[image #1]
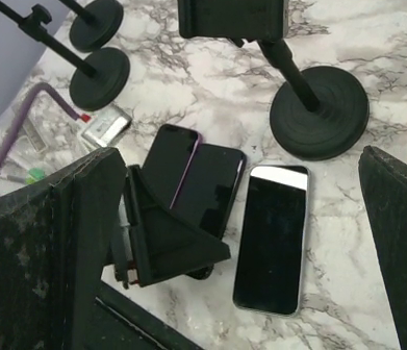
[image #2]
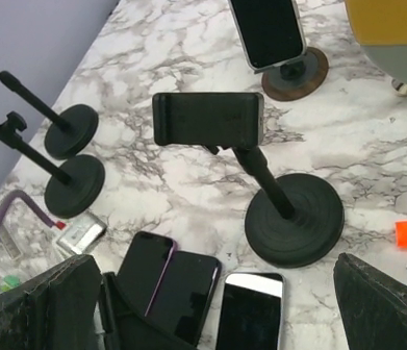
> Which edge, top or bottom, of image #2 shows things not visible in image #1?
top
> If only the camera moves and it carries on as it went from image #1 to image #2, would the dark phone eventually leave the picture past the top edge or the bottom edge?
the bottom edge
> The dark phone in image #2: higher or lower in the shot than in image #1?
lower
